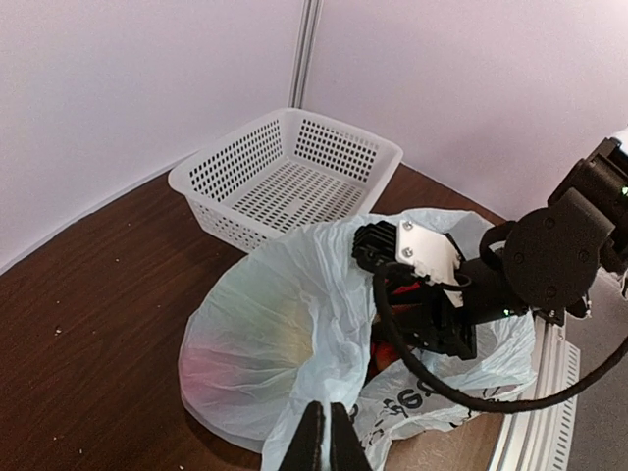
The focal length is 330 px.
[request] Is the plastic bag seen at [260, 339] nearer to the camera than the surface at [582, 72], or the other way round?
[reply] plastic bag seen at [260, 339]
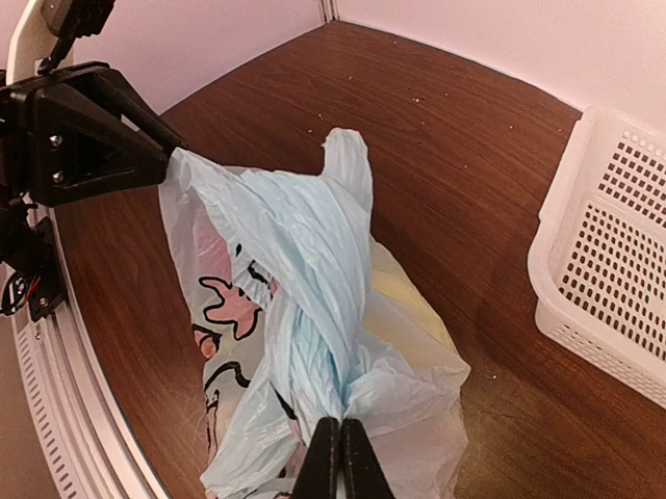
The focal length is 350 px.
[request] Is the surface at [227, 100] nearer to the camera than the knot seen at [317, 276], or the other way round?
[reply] knot seen at [317, 276]
